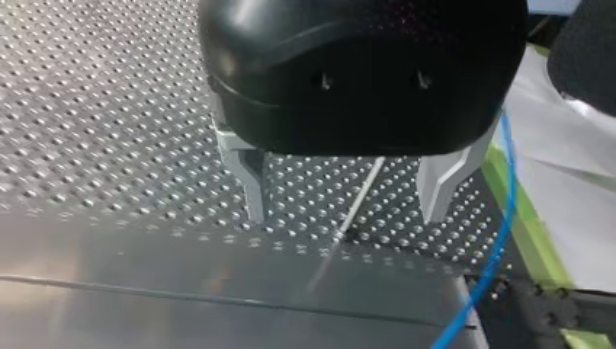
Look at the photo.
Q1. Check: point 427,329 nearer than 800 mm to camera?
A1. Yes.

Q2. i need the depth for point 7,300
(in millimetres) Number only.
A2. 272

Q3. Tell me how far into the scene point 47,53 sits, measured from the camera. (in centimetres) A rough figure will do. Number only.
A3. 45

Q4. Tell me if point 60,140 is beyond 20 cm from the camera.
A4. Yes.

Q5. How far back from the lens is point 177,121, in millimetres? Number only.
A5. 434

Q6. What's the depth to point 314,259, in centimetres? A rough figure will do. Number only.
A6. 37

